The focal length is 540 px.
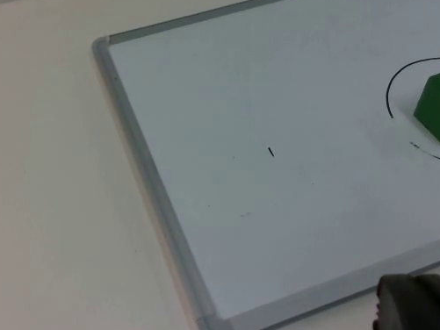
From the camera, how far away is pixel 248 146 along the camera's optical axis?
20.23 inches

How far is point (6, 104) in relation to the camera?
56.0 cm

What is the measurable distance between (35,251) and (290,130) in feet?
0.85

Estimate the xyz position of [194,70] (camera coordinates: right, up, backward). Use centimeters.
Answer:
(-2.8, 10.3, -58.8)

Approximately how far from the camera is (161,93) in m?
0.56

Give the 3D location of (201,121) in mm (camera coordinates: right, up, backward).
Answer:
(-18, 44, -537)

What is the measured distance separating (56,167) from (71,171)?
1.6 centimetres

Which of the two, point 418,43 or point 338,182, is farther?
point 418,43

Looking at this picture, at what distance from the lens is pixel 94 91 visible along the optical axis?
1.877ft

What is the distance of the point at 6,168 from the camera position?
19.74 inches

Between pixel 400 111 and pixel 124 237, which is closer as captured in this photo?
pixel 124 237

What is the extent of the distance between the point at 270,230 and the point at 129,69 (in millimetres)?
257

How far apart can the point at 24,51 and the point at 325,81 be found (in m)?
0.34

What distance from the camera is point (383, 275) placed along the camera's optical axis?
0.42 m

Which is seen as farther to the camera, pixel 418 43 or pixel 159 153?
pixel 418 43

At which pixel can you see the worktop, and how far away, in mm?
(22, 208), 471 mm

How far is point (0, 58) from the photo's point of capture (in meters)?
0.61

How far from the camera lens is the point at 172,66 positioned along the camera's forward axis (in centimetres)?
59.4
